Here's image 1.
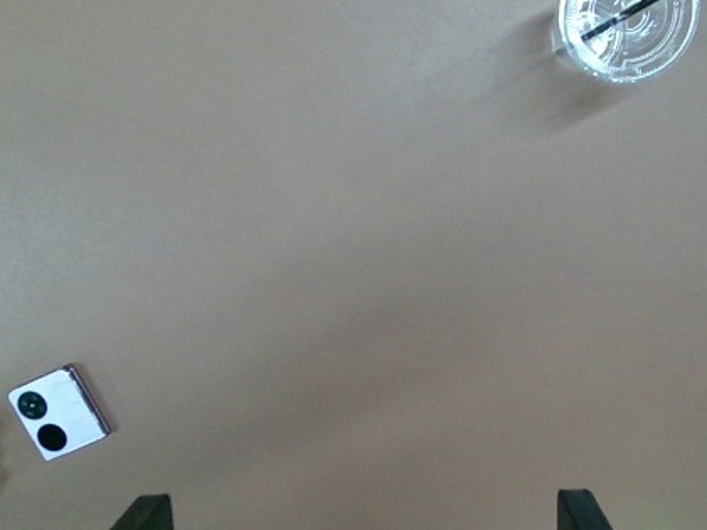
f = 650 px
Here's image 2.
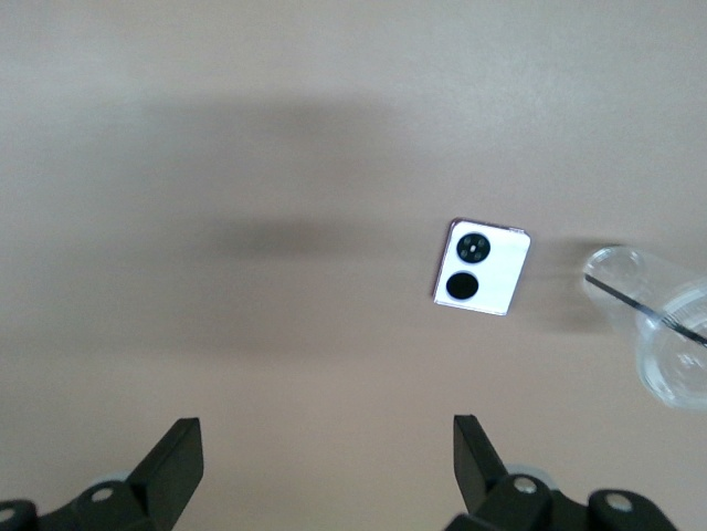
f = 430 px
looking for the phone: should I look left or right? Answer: Right.
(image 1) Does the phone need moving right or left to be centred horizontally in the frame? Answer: Right.
